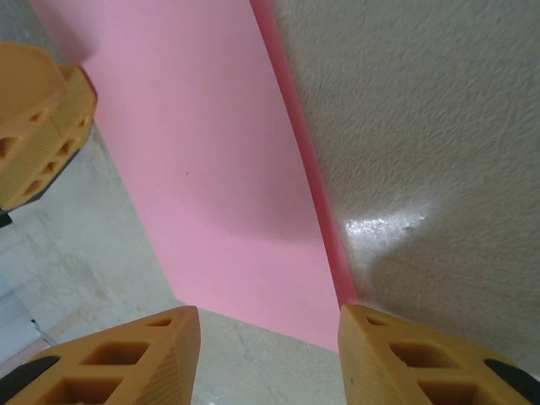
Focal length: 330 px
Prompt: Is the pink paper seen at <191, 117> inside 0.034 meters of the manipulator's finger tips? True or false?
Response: False.

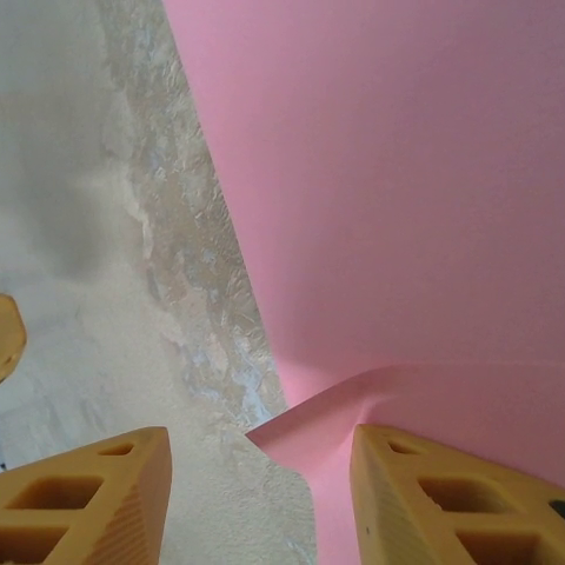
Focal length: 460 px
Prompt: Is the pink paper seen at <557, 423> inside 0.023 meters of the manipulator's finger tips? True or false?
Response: False.

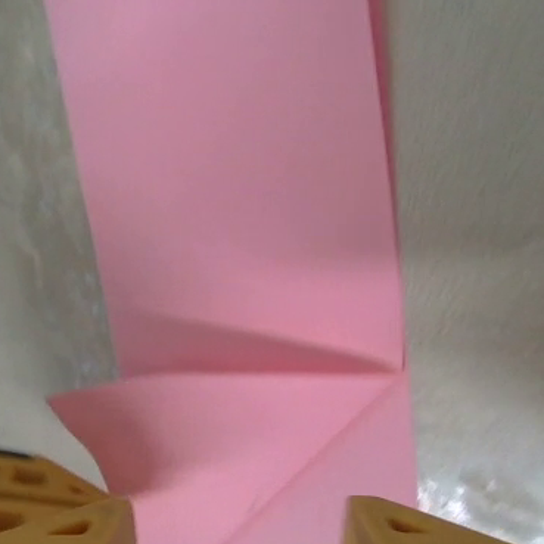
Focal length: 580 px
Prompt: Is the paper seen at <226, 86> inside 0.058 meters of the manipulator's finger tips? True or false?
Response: False.

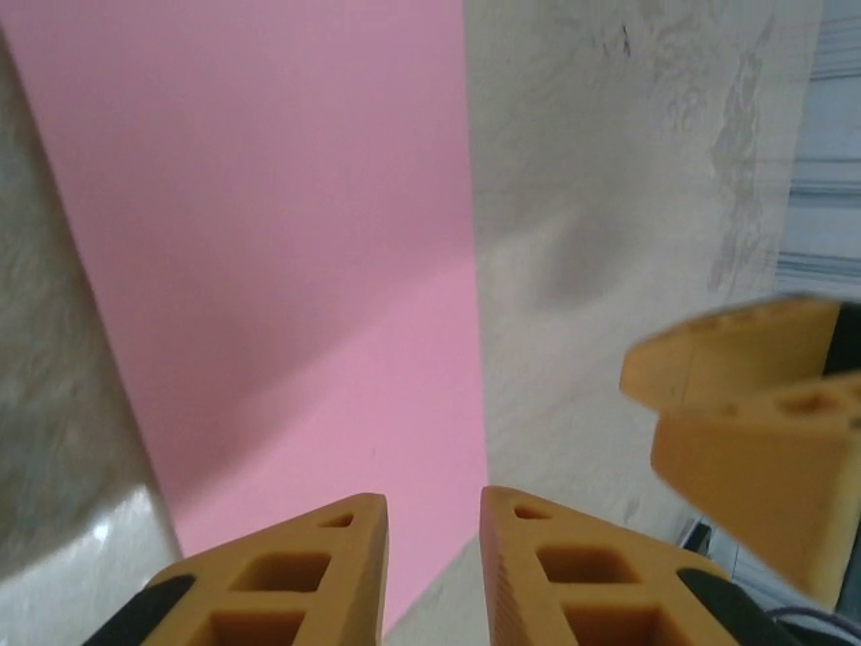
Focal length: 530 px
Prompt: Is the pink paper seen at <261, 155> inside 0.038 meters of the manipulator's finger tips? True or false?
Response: False.

